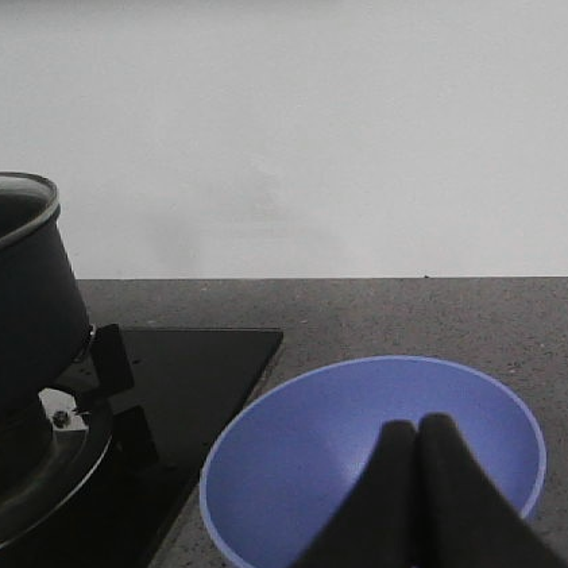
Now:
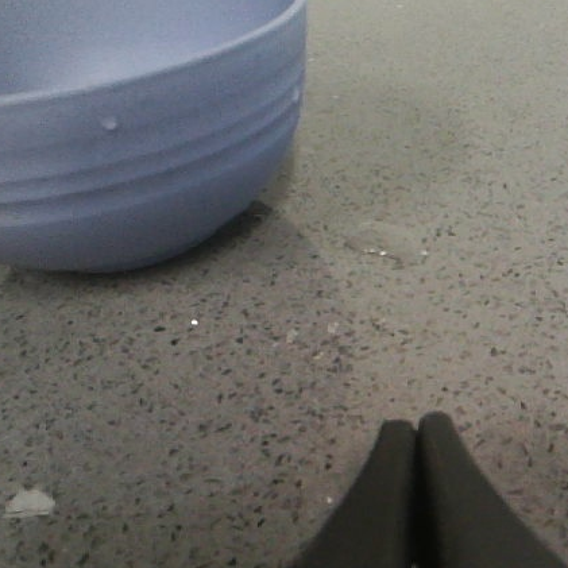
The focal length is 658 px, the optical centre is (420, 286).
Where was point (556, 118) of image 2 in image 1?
out of view
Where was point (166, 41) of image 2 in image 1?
[420, 403]
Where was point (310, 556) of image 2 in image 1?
on the gripper
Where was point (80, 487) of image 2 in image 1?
out of view
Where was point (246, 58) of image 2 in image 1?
hidden
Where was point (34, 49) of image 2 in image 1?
[332, 415]
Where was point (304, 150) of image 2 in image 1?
hidden
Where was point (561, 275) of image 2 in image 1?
out of view
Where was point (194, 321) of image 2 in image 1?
out of view
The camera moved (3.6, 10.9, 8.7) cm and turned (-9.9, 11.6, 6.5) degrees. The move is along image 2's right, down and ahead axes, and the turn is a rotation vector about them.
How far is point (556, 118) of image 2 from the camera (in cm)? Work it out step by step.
Match in image 1: out of view, so can't triangulate
Depth by eye ~ 30.9 cm
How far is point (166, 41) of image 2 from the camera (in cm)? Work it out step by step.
Match in image 1: (420, 403)
Lens distortion: small
Without the rotation = (420, 403) rotated by (9.9, -11.6, -6.5) degrees = (293, 296)
Disparity in y = 296 - 41 = 255 px
Pixels from centre = 296 - 286 = 10 px
Depth = (focal length * move down - pixels from centre * move ahead) / disparity = (658 * 10.9 - 10 * 8.7) / 255 = (7172.2 - 87) / 255 = 7085.2 / 255 = 27.8 cm
